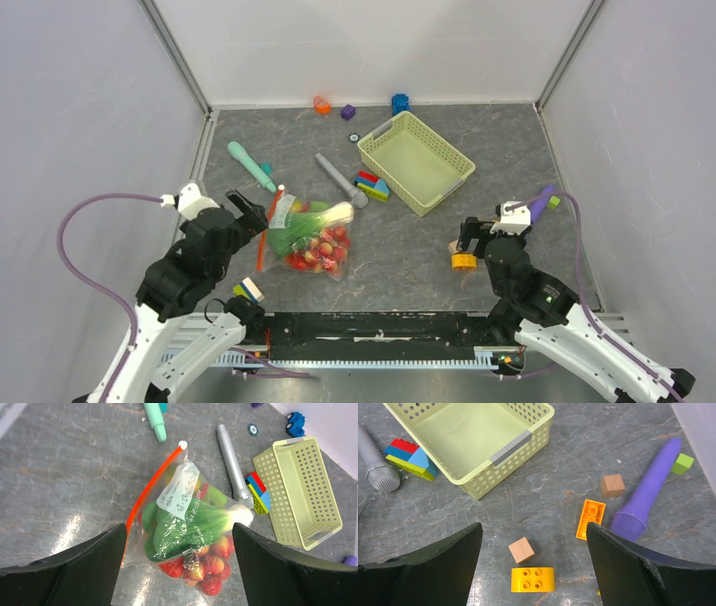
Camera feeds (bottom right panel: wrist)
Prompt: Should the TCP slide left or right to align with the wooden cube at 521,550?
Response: left

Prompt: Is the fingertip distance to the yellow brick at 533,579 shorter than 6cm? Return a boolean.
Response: False

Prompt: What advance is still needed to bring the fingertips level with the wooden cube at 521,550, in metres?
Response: 0.039

